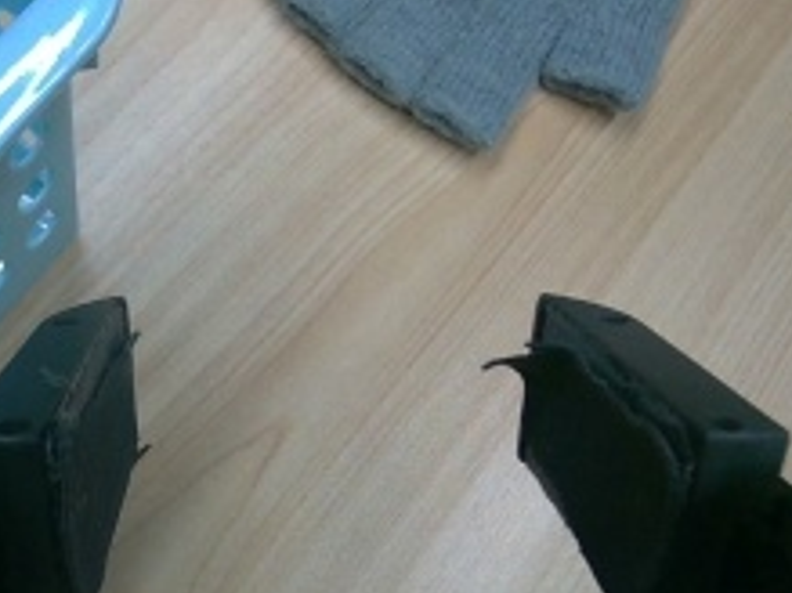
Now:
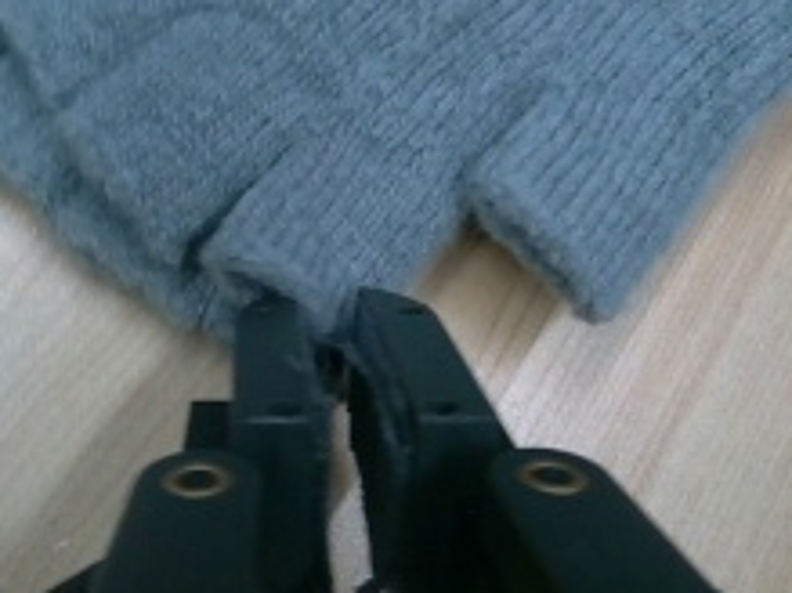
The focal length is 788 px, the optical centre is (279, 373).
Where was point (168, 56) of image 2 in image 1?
out of view
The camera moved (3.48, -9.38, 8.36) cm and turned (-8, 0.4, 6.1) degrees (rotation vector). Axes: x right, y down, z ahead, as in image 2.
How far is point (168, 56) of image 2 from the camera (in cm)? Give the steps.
Same point in image 1: out of view, so can't triangulate
Estimated depth ≈ 10.6 cm
